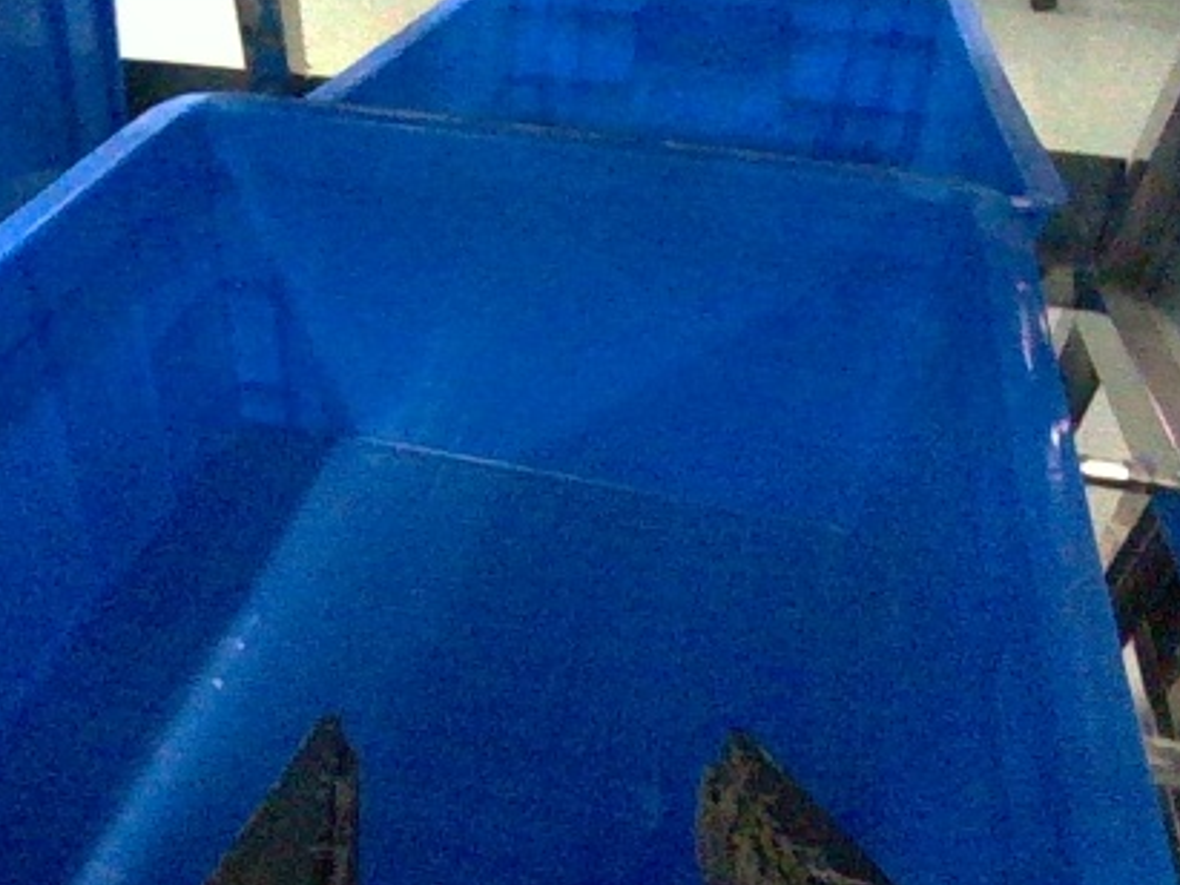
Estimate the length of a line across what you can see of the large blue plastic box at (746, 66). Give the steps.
Physical span: about 34.6 cm
Edges: (431, 10), (1027, 117)
Apparent span = sqrt((1027 - 431)^2 + (117 - 10)^2) = 606 px
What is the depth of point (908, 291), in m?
0.435
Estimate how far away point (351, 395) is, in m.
0.543
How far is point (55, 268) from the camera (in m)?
0.392
